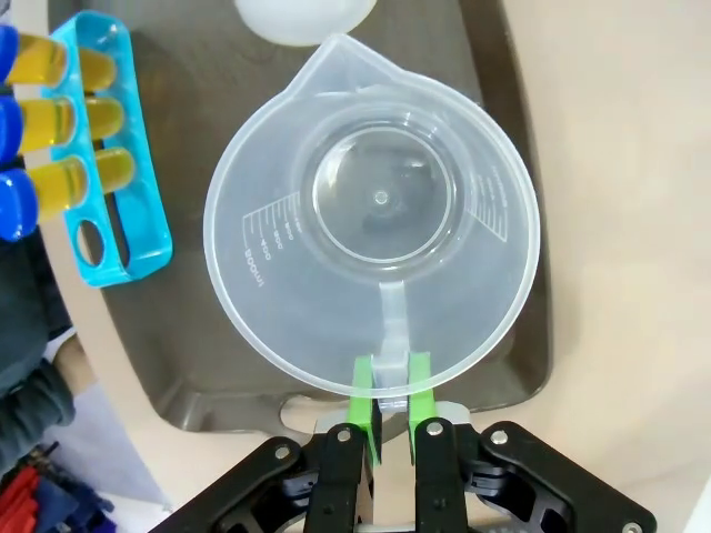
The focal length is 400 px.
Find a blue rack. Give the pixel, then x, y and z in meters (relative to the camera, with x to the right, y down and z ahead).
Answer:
(141, 239), at (-0.134, -0.021, 0.225)

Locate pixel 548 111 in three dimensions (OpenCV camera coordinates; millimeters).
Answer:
(110, -94, 204)

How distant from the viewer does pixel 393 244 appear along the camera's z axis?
0.217m

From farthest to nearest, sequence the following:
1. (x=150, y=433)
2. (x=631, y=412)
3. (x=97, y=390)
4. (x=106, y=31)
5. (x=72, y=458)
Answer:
(x=72, y=458)
(x=97, y=390)
(x=150, y=433)
(x=631, y=412)
(x=106, y=31)

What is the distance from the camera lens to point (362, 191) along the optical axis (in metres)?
0.209

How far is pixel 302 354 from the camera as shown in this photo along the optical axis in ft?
0.425

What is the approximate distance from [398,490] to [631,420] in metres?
0.207

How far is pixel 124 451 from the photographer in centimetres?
172.8

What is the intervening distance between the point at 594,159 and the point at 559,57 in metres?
0.065

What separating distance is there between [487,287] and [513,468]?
0.211 ft

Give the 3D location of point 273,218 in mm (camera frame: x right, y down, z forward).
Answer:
(-33, -22, 156)

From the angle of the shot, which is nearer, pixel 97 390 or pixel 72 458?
pixel 97 390

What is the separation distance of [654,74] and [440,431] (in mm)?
250

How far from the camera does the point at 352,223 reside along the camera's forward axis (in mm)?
217

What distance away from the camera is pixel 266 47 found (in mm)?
207

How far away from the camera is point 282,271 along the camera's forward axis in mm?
155

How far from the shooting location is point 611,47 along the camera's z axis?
183mm

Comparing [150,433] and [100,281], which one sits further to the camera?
[150,433]
